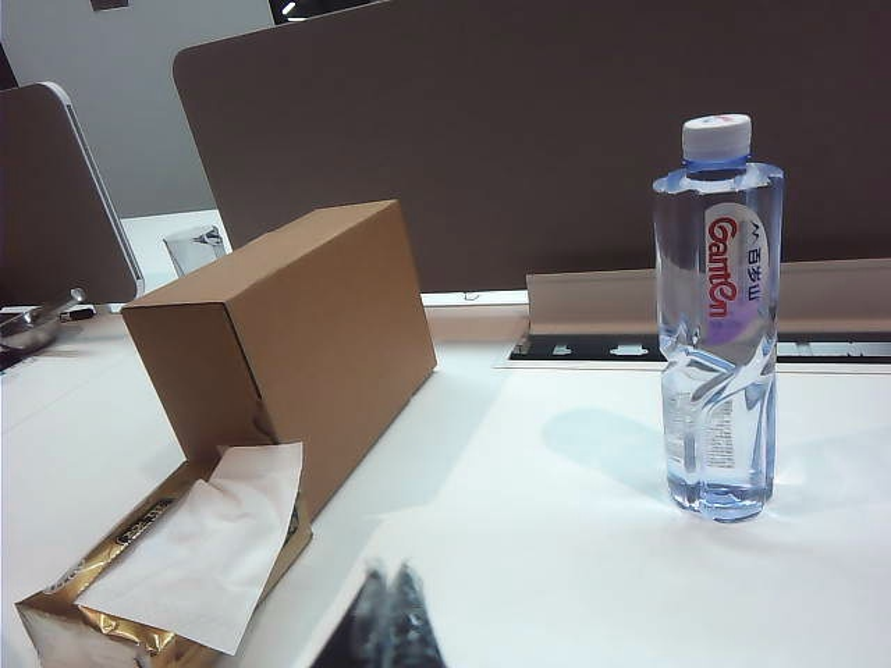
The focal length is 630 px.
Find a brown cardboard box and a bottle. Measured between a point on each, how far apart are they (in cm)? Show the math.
Brown cardboard box: pixel (293, 340), depth ≈ 42.9 cm
Bottle: pixel (719, 205), depth ≈ 30.5 cm
Offset across the image ≈ 24.5 cm
Depth offset = 42.9 − 30.5 = 12.4 cm
Straight-line distance = √(offset across the image² + depth offset²) = √(24.5² + 12.4²) = 27.5 cm
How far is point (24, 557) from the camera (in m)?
0.487
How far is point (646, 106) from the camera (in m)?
0.597
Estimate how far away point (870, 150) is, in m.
0.555
